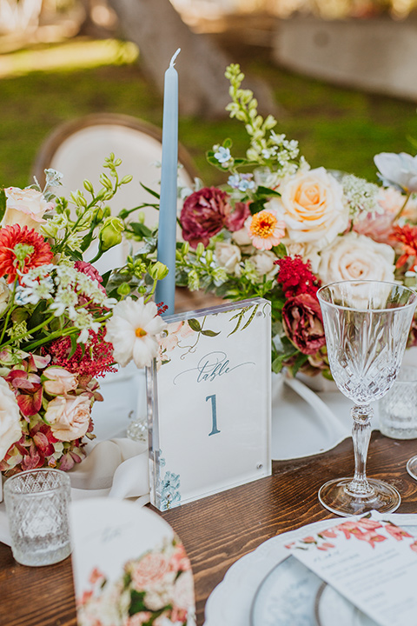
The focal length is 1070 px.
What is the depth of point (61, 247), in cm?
89.6
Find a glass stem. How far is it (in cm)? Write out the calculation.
Pixel: (360, 449)
Opposite edges: (360, 495), (362, 404)
Size in pixels = sqrt((362 - 360)^2 + (495 - 404)^2) = 91 px
Actual size: about 7.8 cm
Distance = focal length * actual size / size in pixels = 1070 * 7.8 / 91 = 91.7 cm
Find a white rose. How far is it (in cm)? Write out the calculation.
Pixel: (311, 208)
Opposite edges: (300, 170), (323, 247)
Size in pixels = sqrt((323 - 300)^2 + (247 - 170)^2) = 80 px
Actual size: about 7.8 cm
Distance = focal length * actual size / size in pixels = 1070 * 7.8 / 80 = 104.3 cm
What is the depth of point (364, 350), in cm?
87.5
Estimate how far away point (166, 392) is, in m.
0.89
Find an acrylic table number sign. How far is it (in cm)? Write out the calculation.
Pixel: (209, 402)
Opposite edges: (187, 502), (232, 303)
Size in pixels = sqrt((232 - 187)^2 + (502 - 303)^2) = 204 px
Actual size: about 17.5 cm
Distance = focal length * actual size / size in pixels = 1070 * 17.5 / 204 = 91.8 cm
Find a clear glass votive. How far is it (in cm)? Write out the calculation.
Pixel: (38, 516)
Opposite edges: (36, 469), (41, 564)
Size in pixels = sqrt((41 - 36)^2 + (564 - 469)^2) = 95 px
Actual size: about 7.4 cm
Distance = focal length * actual size / size in pixels = 1070 * 7.4 / 95 = 83.3 cm
